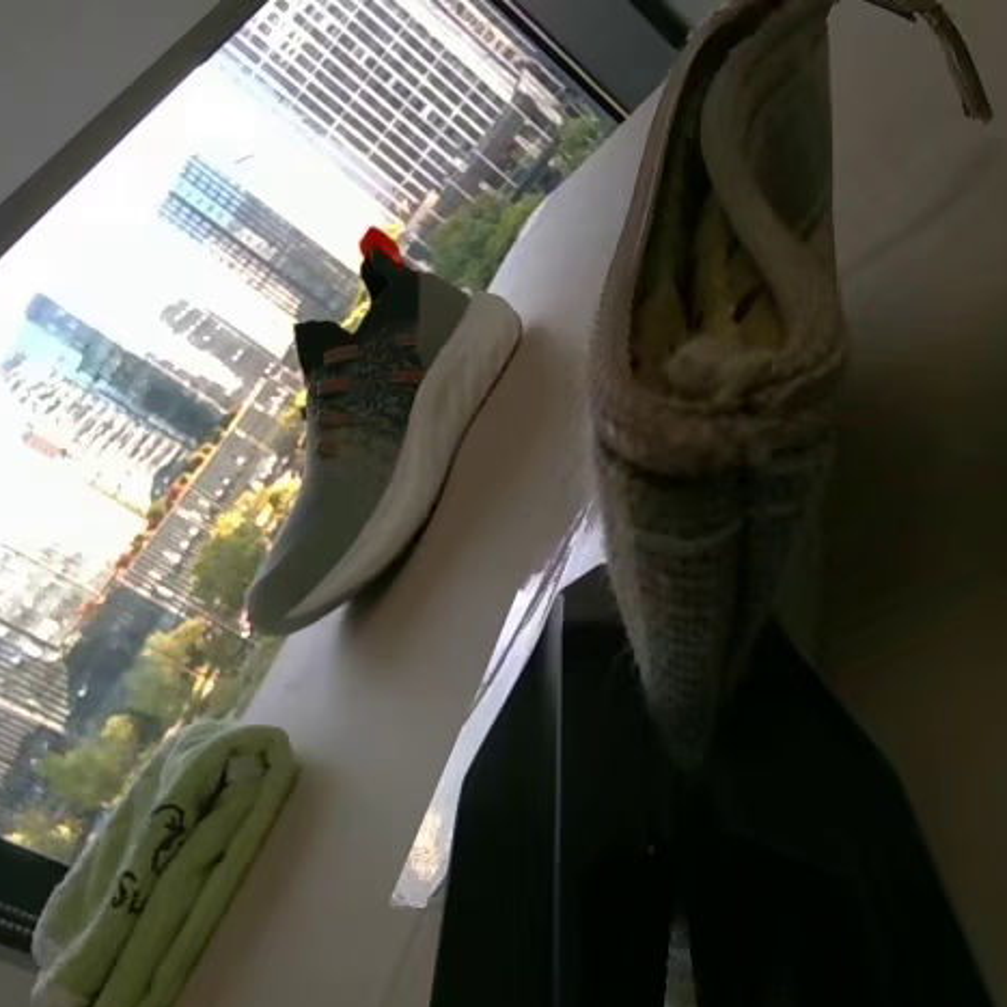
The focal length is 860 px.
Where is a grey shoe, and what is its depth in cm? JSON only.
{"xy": [399, 387], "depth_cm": 48.2}
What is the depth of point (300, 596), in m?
0.449
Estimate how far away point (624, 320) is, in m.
0.064
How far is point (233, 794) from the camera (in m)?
0.387
